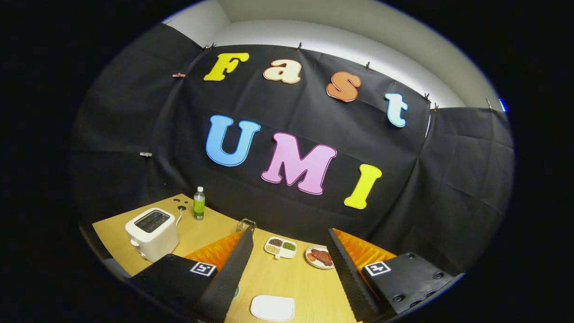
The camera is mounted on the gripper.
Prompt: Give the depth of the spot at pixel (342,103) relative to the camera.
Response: 76.4 centimetres

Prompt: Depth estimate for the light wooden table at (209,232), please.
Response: 60.7 centimetres

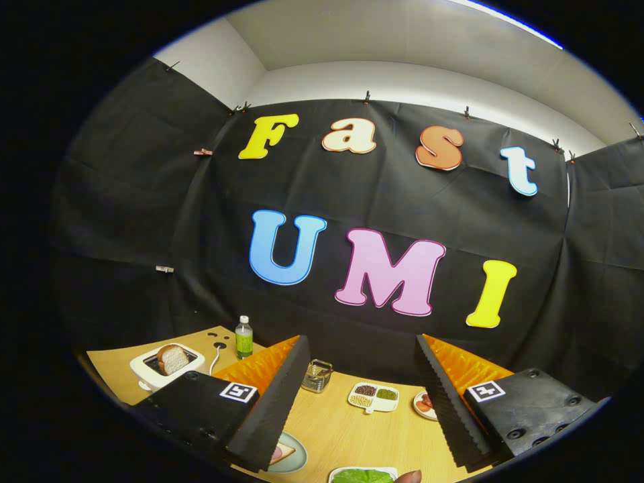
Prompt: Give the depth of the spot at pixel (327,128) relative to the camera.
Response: 86.8 centimetres

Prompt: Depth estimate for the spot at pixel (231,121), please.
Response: 112.1 centimetres

